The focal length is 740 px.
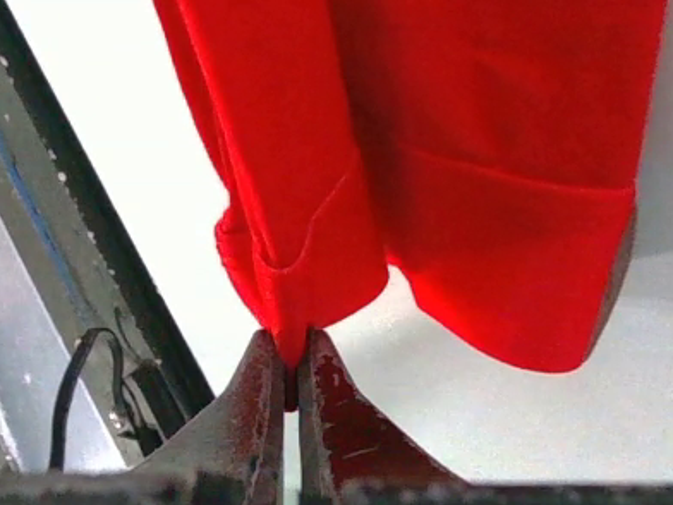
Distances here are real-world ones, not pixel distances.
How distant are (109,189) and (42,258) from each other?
0.12 metres

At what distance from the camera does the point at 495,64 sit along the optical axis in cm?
12.5

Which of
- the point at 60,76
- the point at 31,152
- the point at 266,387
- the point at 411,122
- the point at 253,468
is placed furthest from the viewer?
the point at 31,152

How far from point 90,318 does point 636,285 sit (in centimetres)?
30.7

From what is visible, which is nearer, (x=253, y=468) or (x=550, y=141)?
(x=253, y=468)

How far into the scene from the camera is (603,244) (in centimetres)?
13.1

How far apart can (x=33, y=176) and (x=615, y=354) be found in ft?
1.05

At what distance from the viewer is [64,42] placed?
29.6cm

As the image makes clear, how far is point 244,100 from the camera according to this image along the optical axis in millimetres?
110

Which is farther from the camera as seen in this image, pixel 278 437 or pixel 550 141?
pixel 550 141

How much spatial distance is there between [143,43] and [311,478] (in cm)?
20.6

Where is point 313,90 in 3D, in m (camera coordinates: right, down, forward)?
(-0.004, -0.026, 0.117)

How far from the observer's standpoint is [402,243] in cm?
14.7

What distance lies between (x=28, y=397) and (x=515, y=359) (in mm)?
522

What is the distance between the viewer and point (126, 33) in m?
0.26

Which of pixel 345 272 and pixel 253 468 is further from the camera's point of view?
pixel 345 272

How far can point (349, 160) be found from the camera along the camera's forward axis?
0.418ft

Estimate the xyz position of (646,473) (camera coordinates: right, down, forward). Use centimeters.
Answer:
(6.4, 4.6, 15.5)

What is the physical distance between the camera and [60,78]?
1.027ft

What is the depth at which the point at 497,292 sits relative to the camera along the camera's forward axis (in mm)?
142

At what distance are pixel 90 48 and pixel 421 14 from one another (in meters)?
0.19

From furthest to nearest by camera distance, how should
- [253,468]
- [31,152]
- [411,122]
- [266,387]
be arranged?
[31,152] > [411,122] > [266,387] > [253,468]

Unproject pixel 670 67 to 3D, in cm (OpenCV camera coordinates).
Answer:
(5.4, -3.0, 12.2)
